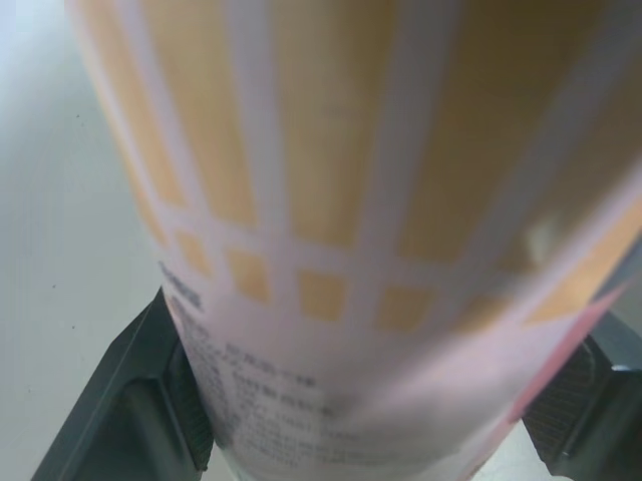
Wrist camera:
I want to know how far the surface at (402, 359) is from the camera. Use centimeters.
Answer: The surface at (402, 359) sits about 5.7 centimeters away.
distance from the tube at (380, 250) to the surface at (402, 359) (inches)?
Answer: Best guess: 0.8 inches.
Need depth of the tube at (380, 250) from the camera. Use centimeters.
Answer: Looks like 4.6 centimeters.
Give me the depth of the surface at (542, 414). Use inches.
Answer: I'd estimate 2.7 inches.
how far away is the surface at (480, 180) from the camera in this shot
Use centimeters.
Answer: 4.1 centimeters or so.
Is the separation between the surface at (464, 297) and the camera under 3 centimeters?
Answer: no
